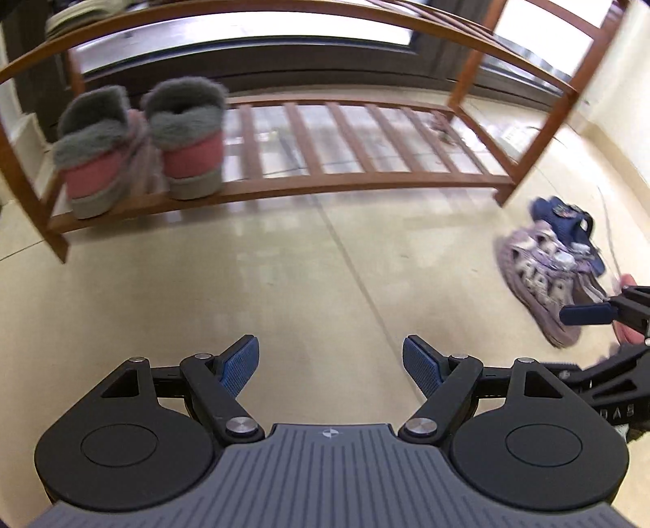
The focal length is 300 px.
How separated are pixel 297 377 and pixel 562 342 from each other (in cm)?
36.1

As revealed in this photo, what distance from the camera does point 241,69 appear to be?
47.3 centimetres

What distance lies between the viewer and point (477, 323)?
0.34 m

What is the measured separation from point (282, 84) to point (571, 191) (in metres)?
0.77

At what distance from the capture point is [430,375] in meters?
0.11

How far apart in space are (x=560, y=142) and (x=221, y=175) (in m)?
1.13

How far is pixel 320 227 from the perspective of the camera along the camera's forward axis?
1.216ft

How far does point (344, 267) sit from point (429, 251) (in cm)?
12.1

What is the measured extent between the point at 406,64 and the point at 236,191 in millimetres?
576

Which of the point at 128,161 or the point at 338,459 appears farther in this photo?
the point at 128,161

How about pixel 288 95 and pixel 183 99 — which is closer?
pixel 183 99

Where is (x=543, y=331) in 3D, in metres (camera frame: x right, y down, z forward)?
(0.300, 0.090, 0.353)

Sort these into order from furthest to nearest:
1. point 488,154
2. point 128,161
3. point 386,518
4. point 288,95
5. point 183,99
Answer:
point 488,154 > point 288,95 > point 128,161 > point 183,99 > point 386,518

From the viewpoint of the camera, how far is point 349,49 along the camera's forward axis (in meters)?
0.52

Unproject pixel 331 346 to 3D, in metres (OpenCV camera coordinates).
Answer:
(-0.001, 0.077, 0.295)

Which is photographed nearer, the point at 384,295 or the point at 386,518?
the point at 386,518

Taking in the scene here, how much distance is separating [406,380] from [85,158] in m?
0.39

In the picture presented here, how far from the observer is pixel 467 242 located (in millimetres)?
412

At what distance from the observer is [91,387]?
21.4 cm

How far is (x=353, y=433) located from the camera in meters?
0.06

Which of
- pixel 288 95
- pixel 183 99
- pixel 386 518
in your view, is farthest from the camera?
pixel 288 95

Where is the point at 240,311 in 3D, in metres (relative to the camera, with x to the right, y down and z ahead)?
(-0.092, 0.043, 0.295)

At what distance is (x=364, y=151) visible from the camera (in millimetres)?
390
